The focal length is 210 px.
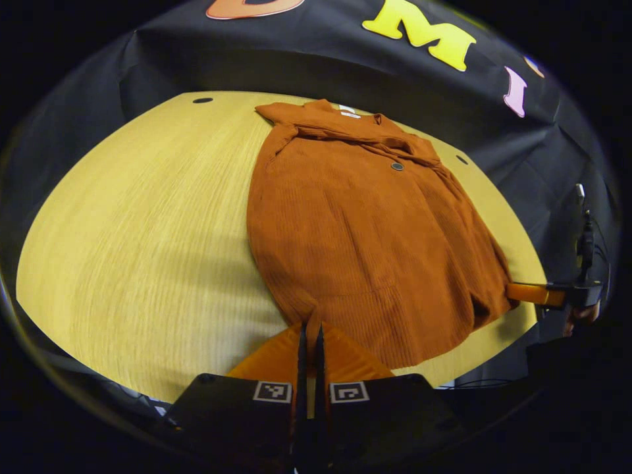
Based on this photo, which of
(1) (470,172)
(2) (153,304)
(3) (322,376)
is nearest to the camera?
(3) (322,376)

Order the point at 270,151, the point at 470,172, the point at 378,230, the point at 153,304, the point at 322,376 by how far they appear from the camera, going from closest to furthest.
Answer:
the point at 322,376
the point at 153,304
the point at 378,230
the point at 270,151
the point at 470,172

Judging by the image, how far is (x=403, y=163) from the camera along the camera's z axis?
32.1 cm

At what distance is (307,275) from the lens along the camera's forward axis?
0.160 meters

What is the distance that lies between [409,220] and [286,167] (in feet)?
0.529

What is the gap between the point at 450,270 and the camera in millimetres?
192

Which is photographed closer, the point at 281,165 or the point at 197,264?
the point at 197,264

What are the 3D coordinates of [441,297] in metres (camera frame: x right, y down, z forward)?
(0.123, 0.066, 0.172)

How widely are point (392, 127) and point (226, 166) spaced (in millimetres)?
429

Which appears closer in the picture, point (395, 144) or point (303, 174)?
point (303, 174)

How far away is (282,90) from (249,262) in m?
0.585

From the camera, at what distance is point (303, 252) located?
0.566 ft

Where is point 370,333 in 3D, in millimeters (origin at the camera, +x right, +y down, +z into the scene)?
(41, 82, 138)

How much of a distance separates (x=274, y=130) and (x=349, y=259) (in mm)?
251

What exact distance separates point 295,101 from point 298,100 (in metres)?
0.023

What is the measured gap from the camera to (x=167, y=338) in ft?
0.343

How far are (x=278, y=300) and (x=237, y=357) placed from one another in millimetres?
57

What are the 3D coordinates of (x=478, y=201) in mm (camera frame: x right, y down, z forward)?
(375, -96, 375)

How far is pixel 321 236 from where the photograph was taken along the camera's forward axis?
186mm

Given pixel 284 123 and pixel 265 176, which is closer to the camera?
pixel 265 176

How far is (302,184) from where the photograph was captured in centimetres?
22.6

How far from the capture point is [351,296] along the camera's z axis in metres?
0.155

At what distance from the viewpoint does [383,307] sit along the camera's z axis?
152mm
